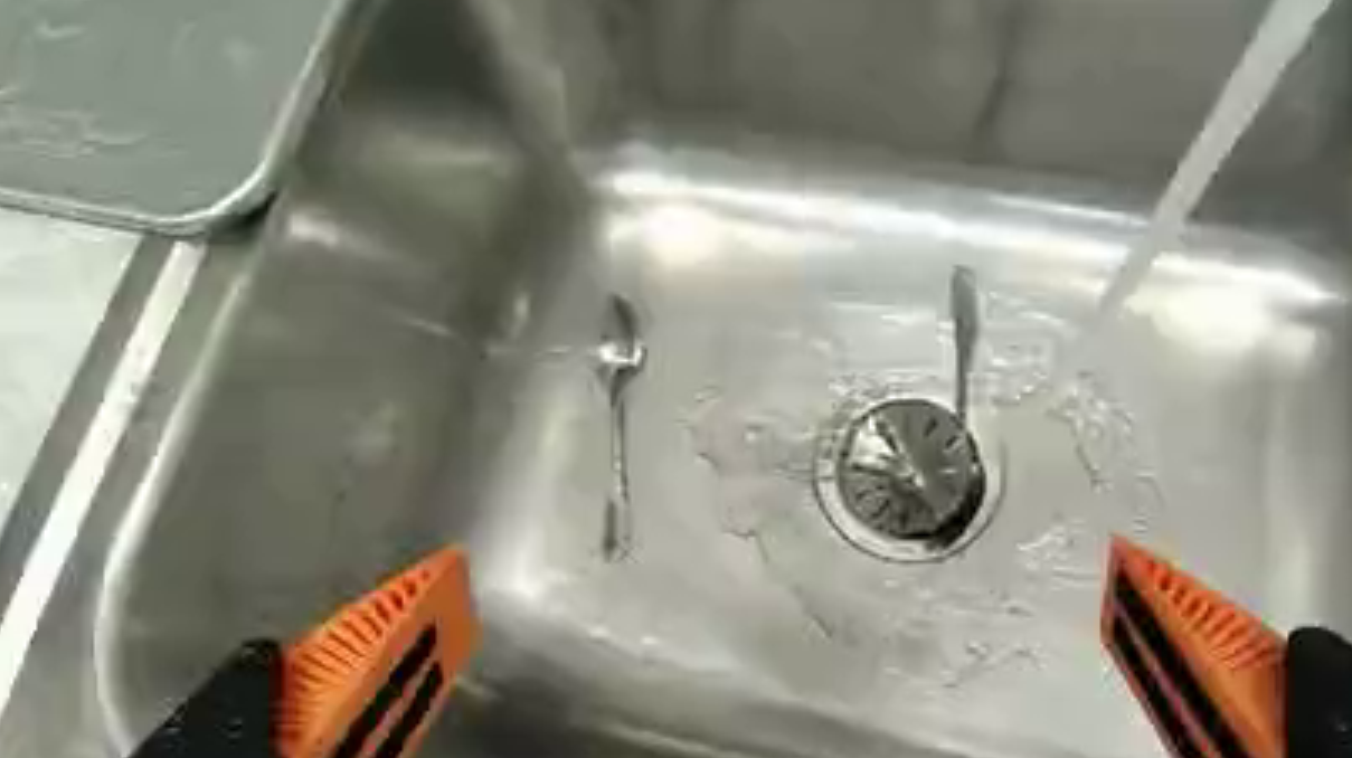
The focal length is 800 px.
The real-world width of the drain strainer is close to 10 centimeters.
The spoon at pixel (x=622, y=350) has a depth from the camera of 50 centimeters.
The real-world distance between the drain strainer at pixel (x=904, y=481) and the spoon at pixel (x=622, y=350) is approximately 19 centimeters.
